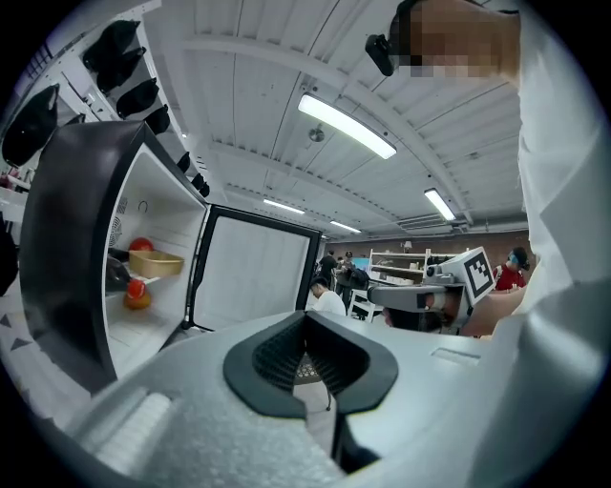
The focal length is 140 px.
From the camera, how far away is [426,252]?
3239 millimetres

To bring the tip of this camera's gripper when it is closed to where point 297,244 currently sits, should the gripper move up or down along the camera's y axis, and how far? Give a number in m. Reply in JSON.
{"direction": "up", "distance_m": 0.045}

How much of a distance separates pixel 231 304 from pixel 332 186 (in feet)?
10.343

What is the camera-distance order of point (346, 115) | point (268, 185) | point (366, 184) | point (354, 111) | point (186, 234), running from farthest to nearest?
1. point (268, 185)
2. point (366, 184)
3. point (354, 111)
4. point (346, 115)
5. point (186, 234)

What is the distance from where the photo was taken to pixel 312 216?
4.279m

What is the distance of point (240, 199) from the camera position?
13.665 ft

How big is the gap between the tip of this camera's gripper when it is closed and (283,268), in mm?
408

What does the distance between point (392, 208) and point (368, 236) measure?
51.97 inches

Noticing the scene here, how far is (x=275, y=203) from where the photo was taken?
4.086 m

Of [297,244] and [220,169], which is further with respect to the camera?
[220,169]

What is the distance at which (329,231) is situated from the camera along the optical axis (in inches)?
176.60

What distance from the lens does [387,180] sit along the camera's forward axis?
2447 mm

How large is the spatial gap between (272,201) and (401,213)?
12.348ft

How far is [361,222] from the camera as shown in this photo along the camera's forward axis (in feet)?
14.721

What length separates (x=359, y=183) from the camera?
282.6 cm

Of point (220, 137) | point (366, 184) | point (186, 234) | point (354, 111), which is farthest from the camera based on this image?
point (366, 184)

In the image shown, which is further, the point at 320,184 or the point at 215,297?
the point at 320,184

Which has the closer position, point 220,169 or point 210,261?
point 210,261

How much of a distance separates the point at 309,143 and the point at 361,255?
3.664m

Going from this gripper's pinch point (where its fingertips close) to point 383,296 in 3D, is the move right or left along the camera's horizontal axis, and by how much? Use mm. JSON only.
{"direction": "right", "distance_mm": 99}

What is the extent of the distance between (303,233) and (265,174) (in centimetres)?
319.4

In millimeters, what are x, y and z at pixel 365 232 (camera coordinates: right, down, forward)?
(2003, -333, 4591)

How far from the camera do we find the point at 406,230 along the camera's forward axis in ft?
12.462

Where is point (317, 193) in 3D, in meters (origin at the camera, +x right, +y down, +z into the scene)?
(0.316, -1.264, 3.580)

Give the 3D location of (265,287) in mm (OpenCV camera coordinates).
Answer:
(-142, 164, 497)

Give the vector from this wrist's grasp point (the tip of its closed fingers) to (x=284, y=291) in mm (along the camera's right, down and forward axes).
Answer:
(-80, 124, 389)

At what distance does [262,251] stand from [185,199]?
0.304m
